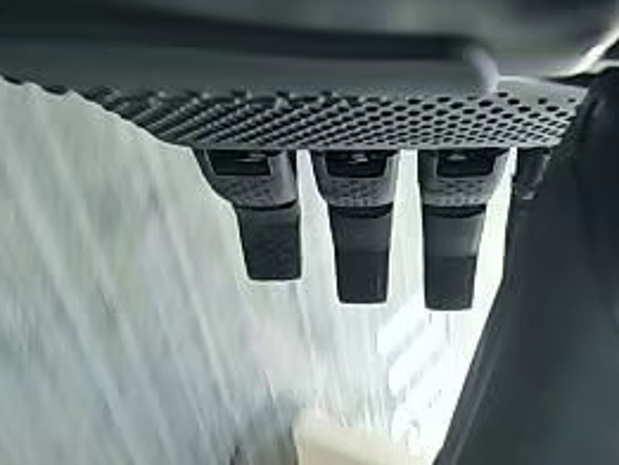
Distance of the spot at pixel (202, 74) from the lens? ~0.064 m.
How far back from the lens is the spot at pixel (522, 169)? ~0.140 m.
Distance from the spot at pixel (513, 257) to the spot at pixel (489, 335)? ~0.008 m.
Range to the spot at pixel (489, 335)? ~0.068 m.
